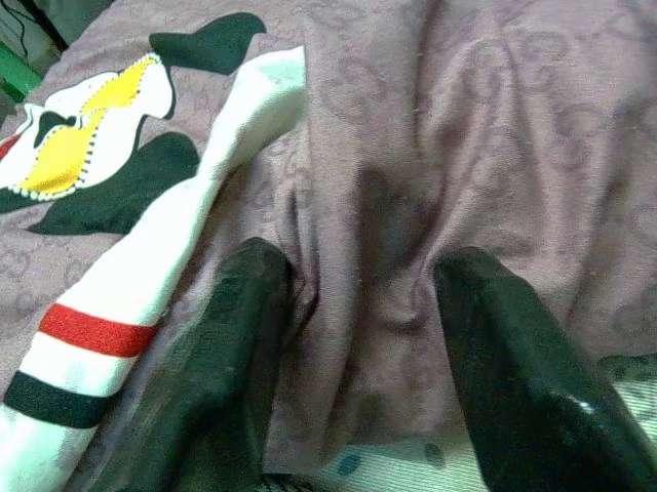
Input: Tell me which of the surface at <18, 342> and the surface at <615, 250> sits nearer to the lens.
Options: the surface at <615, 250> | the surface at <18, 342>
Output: the surface at <615, 250>
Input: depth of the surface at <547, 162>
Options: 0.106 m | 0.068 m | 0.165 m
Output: 0.106 m
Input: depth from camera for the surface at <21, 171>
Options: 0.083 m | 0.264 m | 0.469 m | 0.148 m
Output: 0.264 m
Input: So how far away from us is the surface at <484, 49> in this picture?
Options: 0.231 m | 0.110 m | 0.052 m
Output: 0.110 m
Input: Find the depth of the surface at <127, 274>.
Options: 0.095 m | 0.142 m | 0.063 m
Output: 0.095 m
